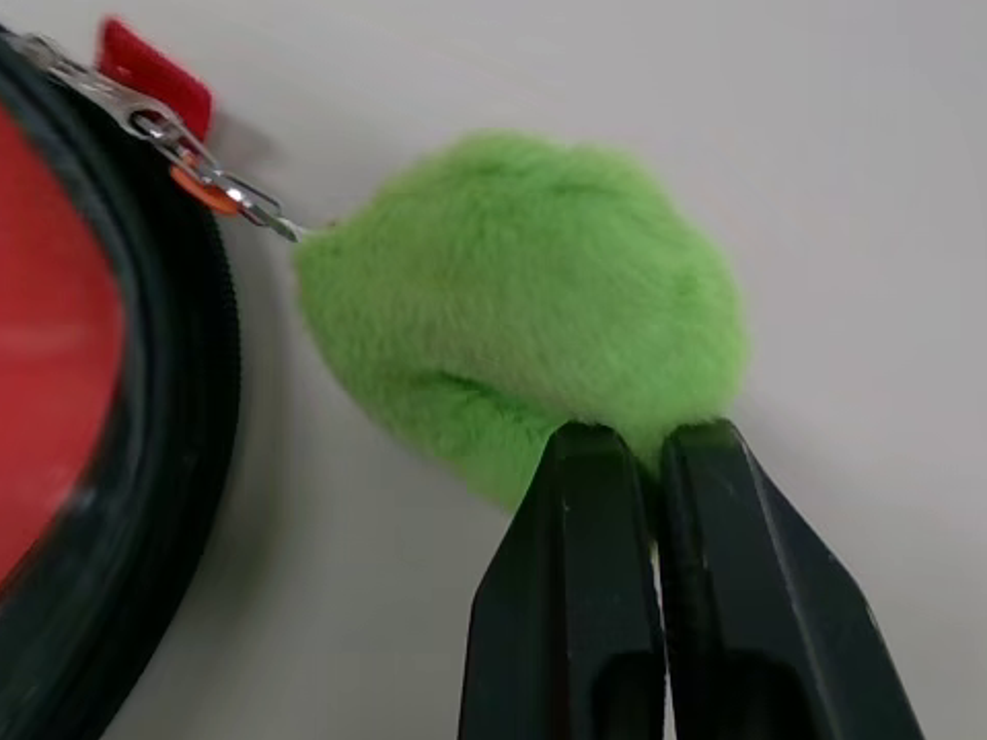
Of the zip puller and the fuzzy green pompom, the more remote from the camera is the zip puller.
Edge to edge, the fuzzy green pompom spans two inches.
